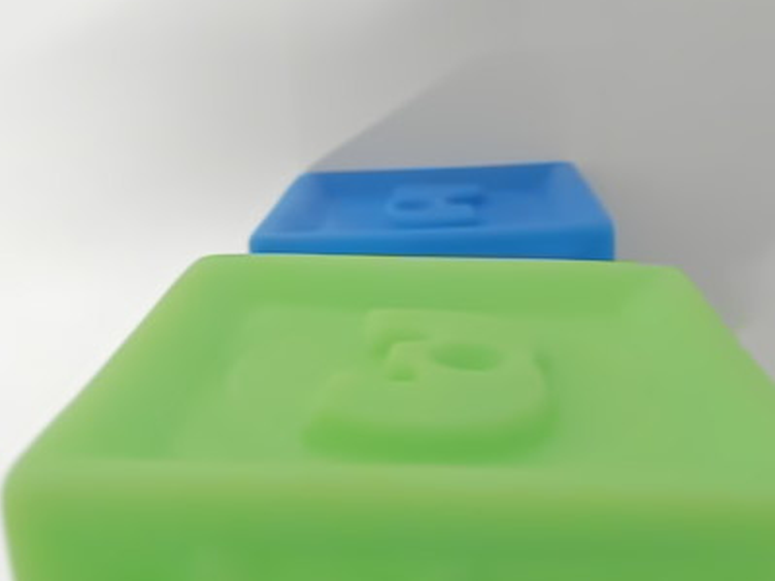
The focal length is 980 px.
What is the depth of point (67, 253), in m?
0.20
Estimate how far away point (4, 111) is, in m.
0.19
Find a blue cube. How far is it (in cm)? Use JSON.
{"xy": [494, 210], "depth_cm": 15.7}
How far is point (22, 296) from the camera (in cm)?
19.8
